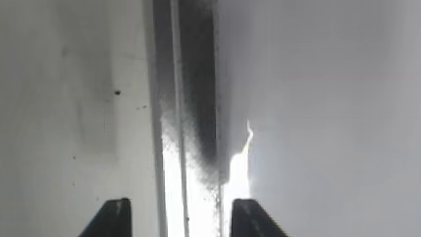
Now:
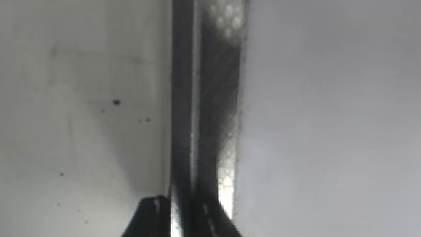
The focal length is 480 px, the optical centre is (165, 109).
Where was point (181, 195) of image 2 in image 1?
moved
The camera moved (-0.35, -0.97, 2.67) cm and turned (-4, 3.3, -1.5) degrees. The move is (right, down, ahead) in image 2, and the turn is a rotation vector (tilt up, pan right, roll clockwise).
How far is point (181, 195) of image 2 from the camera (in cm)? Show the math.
In image 1: it moved, so can't triangulate
Estimated depth: about 11.5 cm
